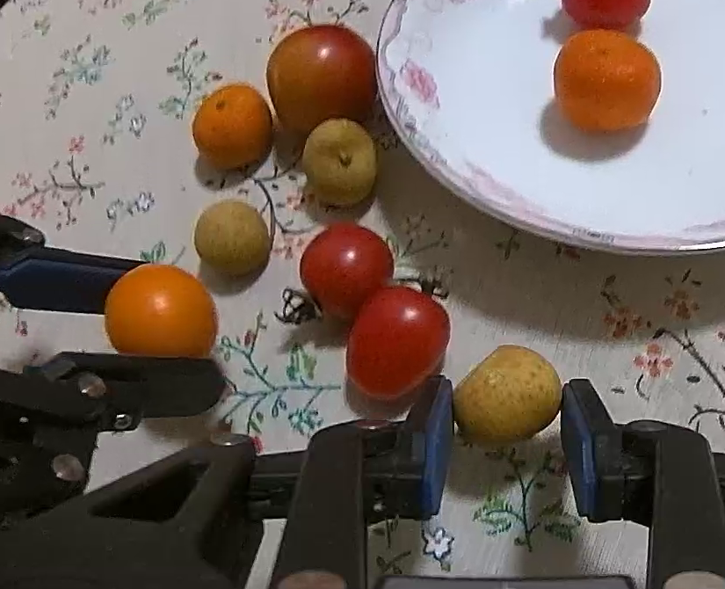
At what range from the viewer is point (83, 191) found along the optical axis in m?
0.275

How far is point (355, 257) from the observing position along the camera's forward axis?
19.7 cm

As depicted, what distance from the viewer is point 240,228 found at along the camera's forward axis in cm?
22.2

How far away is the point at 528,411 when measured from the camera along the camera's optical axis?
0.447 ft

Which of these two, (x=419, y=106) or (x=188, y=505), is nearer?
(x=188, y=505)

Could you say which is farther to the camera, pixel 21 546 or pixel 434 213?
pixel 434 213

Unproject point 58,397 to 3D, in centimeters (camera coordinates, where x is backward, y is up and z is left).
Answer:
(-13.7, -2.4, 7.0)

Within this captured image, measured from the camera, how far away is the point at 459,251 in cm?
21.5

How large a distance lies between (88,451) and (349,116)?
0.489 ft

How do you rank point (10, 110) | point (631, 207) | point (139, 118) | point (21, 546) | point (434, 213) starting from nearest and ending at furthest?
point (21, 546)
point (631, 207)
point (434, 213)
point (139, 118)
point (10, 110)

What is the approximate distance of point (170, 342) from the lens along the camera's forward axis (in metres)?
0.186

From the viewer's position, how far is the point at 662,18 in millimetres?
228

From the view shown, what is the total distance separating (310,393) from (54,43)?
27.6cm

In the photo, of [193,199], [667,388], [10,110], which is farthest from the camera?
[10,110]

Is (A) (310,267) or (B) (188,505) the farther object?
(A) (310,267)

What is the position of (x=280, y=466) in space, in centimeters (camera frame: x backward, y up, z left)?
(-9.8, -2.6, 1.3)

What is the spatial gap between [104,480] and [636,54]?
0.231 m

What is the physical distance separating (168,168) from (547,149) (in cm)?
15.6

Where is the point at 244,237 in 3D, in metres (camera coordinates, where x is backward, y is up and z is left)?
(-0.221, 0.019, 0.040)

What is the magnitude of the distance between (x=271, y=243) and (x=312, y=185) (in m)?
0.025

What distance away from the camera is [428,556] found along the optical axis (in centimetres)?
17.5

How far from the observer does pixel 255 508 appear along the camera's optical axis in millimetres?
94

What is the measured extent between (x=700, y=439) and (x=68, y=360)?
0.139 metres
